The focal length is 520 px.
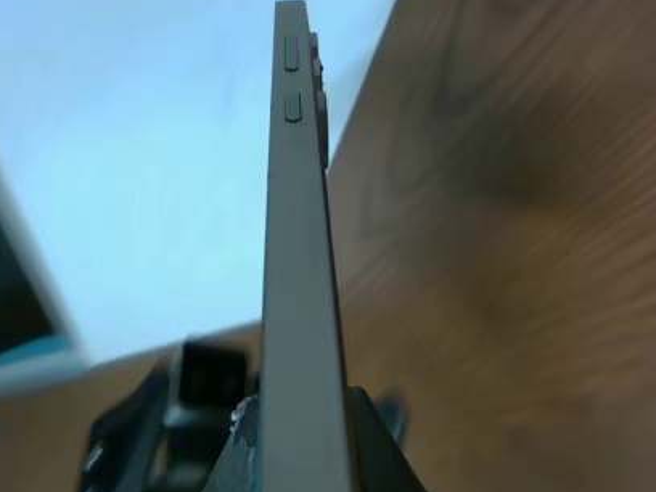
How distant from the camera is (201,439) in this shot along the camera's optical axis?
0.274 meters

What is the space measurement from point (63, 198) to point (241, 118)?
203mm

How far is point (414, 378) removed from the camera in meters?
0.563

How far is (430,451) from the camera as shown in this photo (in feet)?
1.845

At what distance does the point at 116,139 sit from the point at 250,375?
11.47 inches

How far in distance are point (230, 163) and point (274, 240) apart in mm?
491

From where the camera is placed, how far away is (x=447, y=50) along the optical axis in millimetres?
408

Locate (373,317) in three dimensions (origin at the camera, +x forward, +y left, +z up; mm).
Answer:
(617, -53, -84)

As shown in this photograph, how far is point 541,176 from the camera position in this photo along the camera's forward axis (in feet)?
1.159

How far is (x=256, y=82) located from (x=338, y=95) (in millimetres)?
94

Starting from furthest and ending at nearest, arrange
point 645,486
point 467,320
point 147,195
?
point 147,195
point 467,320
point 645,486

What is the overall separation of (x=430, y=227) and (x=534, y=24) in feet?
0.633

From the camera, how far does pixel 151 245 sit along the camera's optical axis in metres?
0.661

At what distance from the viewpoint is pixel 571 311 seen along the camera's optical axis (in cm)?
35.3

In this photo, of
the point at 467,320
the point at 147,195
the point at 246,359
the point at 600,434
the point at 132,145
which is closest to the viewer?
the point at 246,359

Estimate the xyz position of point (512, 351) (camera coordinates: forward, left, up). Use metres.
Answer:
(0.415, -0.142, -0.082)

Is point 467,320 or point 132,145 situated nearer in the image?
point 467,320

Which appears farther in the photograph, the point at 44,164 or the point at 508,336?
the point at 44,164

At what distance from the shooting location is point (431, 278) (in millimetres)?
493

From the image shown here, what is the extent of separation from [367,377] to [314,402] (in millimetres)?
620

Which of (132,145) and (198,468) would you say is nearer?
(198,468)

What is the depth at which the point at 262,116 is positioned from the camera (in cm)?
52.0

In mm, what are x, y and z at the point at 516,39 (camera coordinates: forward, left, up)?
(348, -123, 135)
